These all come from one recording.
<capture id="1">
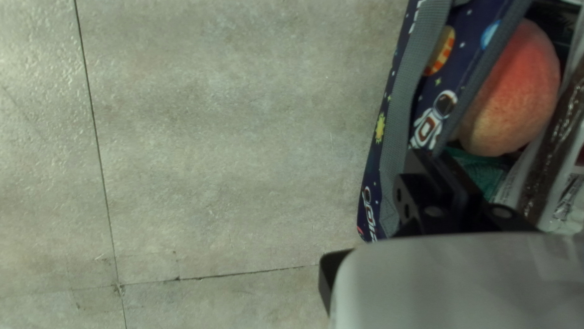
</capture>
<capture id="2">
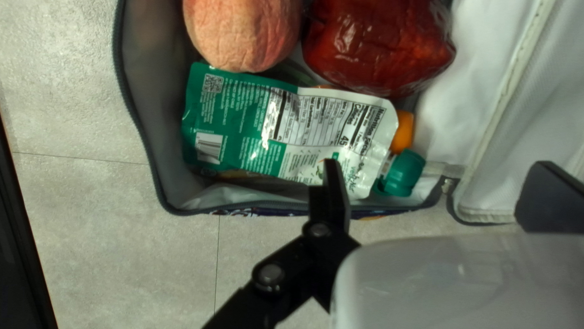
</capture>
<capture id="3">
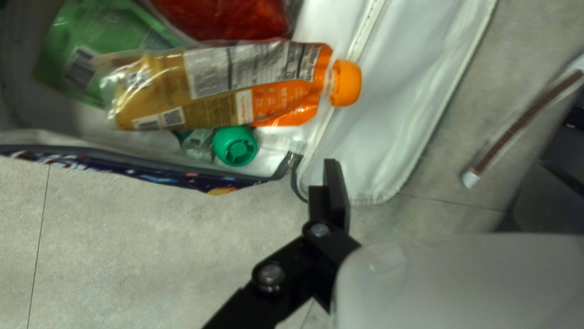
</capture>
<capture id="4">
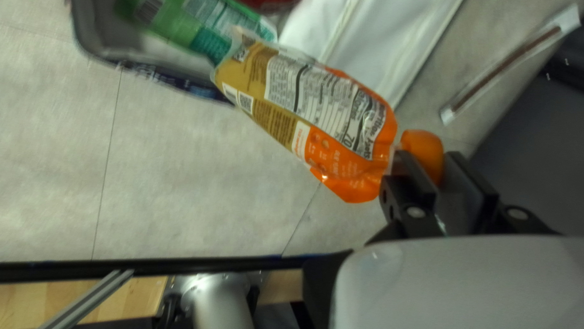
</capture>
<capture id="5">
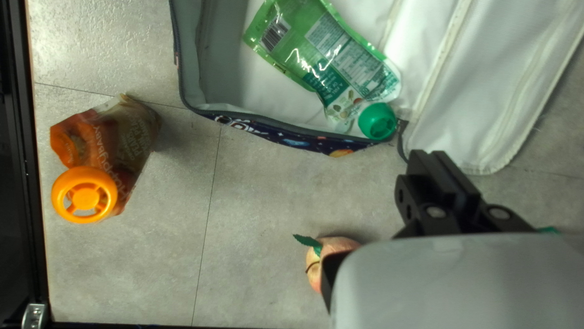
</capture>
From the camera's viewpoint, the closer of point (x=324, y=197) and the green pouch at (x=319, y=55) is the green pouch at (x=319, y=55).
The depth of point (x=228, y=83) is 32 cm.
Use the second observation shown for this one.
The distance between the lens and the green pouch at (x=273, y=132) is 21 cm.
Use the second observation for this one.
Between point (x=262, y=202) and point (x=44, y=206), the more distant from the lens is point (x=44, y=206).
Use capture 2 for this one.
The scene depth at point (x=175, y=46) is 20 cm.
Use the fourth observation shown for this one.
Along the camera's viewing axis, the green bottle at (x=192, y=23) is 30 cm out.
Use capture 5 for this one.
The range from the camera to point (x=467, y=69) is 31 cm.
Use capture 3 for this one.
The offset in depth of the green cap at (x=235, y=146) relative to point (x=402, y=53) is -5 cm.
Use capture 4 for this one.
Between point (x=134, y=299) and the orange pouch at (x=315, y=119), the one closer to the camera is the orange pouch at (x=315, y=119).
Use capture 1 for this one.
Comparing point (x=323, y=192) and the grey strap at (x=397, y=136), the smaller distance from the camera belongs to the grey strap at (x=397, y=136).
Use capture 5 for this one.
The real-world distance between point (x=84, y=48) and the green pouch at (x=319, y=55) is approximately 21 cm.
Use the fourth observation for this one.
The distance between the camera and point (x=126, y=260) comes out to 48 cm.
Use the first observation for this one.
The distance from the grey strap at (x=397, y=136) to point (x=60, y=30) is 18 cm.
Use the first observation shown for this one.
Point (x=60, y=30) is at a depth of 16 cm.
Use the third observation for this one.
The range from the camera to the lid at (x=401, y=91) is 32 cm.
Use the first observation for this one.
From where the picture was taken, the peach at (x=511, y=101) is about 16 cm away.
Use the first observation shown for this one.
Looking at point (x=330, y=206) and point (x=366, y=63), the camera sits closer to point (x=366, y=63).
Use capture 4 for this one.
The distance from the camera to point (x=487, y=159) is 63 cm.
